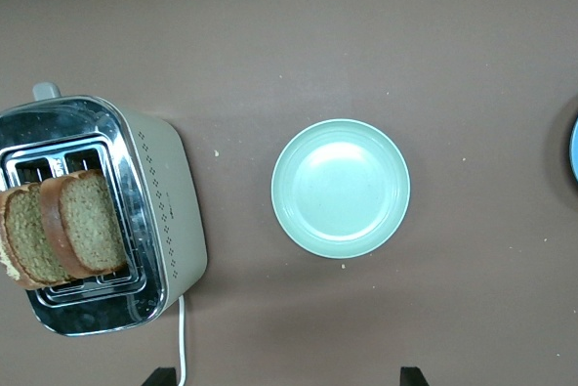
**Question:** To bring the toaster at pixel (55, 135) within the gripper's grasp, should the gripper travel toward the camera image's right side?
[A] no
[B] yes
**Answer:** A

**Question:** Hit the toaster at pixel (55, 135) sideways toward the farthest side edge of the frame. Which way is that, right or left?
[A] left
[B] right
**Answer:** B

